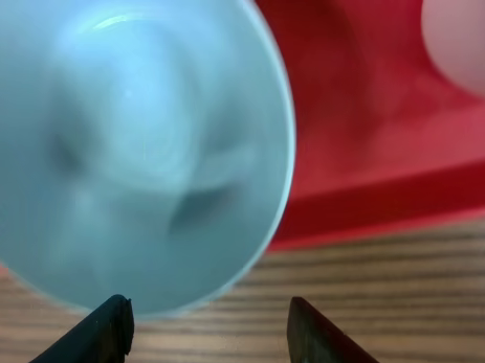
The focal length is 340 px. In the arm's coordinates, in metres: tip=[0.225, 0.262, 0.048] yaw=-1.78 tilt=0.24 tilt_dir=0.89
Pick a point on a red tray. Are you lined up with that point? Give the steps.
Red tray: pixel (367, 166)
Where the gripper would land: (235, 225)
Offset right in the picture ≈ 0.050 m
Offset up in the picture ≈ 0.030 m
Picture right, in the arm's axes = (cos(yaw), sin(yaw)) = (cos(-1.78), sin(-1.78)) = (-0.208, -0.978)
Picture up, in the arm's axes = (-sin(yaw), cos(yaw)) = (0.978, -0.208)
Move = offset right × picture right + offset up × picture up = 0.050 × (-0.208, -0.978) + 0.030 × (0.978, -0.208) = (0.019, -0.055) m
Goal = tip + move = (0.225, 0.262) + (0.019, -0.055) = (0.244, 0.207) m
Distance to move = √(0.019² + (-0.055)²) = 0.058 m
Lined up (within 0.02 m)? 0.058 ≥ 0.02, so no
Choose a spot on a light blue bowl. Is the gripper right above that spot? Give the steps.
Light blue bowl: pixel (101, 146)
Where the gripper would land: (235, 225)
Offset right in the picture ≈ -0.061 m
Offset up in the picture ≈ 0.032 m
Picture right, in the arm's axes = (cos(yaw), sin(yaw)) = (cos(-1.78), sin(-1.78)) = (-0.208, -0.978)
Picture up, in the arm's axes = (-sin(yaw), cos(yaw)) = (0.978, -0.208)
Move = offset right × picture right + offset up × picture up = -0.061 × (-0.208, -0.978) + 0.032 × (0.978, -0.208) = (0.044, 0.053) m
Goal = tip + move = (0.225, 0.262) + (0.044, 0.053) = (0.269, 0.315) m
Distance to move = √(0.044² + 0.053²) = 0.069 m
Lined up (within 0.02 m)? 0.069 ≥ 0.02, so no
